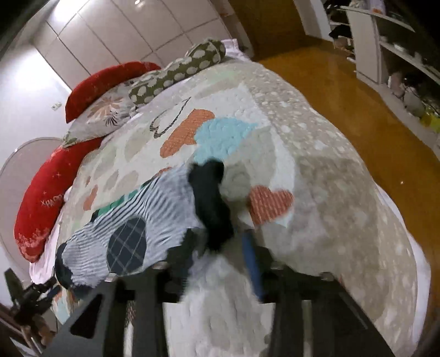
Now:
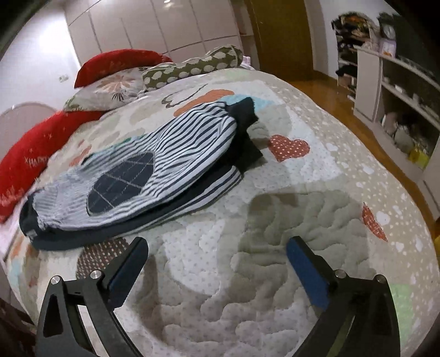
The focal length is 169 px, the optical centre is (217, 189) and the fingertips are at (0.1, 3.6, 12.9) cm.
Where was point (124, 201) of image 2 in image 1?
[134, 270]
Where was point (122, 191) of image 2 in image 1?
[130, 259]
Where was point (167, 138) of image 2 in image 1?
[151, 209]
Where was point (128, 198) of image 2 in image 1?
[136, 267]
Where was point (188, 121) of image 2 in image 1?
[163, 197]
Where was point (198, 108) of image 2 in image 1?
[167, 177]
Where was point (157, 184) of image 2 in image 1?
[152, 261]
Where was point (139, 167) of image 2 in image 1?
[137, 236]
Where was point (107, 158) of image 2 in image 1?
[110, 219]
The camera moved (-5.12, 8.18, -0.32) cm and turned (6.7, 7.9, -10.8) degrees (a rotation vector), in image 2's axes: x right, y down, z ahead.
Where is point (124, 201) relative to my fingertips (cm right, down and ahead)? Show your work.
Same point in image 1: (134, 270)
Lens distortion: too large to triangulate
Depth by eye ~ 14.4 cm
Right of the camera ~ -8.8 cm
Down from the camera ~ 1.2 cm
Offset = (right, down, depth) - fingertips = (-8.8, 1.2, 14.4) - (0.1, 3.6, 12.9) = (-8.9, -2.4, 1.5) cm
Is that point where the fingertips would close? no
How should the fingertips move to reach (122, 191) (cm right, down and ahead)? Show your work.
Same point in image 1: (130, 259)
Lens distortion: too large to triangulate
Depth by eye ~ 15.8 cm
Right of the camera ~ -10.0 cm
Down from the camera ~ 0.2 cm
Offset = (right, down, depth) - fingertips = (-10.0, 0.2, 15.8) - (0.1, 3.6, 12.9) = (-10.1, -3.4, 2.9) cm
Is that point where the fingertips would close? no
